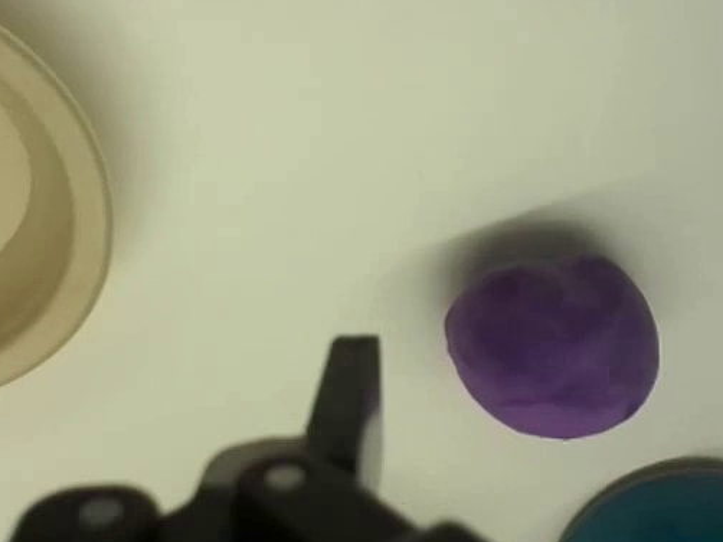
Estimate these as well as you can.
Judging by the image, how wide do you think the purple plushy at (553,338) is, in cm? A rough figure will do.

8 centimeters

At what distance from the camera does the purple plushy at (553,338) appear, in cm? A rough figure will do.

38 centimeters

